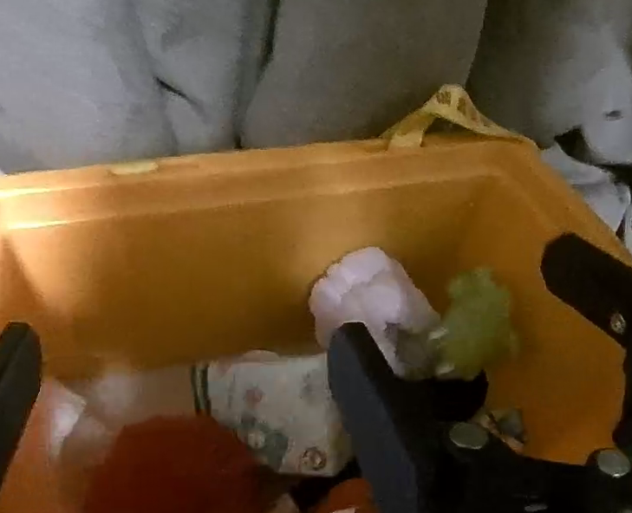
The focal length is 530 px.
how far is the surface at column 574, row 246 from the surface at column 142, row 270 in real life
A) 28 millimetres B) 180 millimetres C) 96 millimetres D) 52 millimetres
B
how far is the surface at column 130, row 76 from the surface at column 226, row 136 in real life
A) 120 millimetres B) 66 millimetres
B
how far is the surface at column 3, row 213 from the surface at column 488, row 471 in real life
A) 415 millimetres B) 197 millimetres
B
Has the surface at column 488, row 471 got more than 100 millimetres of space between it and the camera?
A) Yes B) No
B
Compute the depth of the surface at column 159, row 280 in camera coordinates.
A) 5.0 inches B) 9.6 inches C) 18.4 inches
B
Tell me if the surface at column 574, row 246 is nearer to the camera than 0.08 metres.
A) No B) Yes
A
